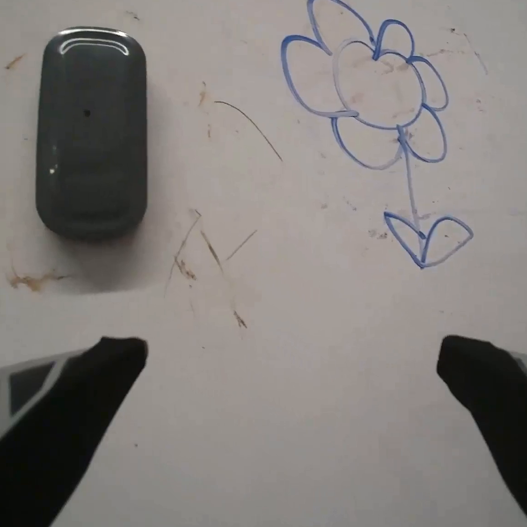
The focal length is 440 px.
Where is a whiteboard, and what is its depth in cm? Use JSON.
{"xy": [292, 507], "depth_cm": 27.4}
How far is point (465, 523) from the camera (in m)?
0.32
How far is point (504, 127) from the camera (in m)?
0.40
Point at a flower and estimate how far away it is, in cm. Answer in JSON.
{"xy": [357, 76], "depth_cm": 34.4}
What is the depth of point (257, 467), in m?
0.27
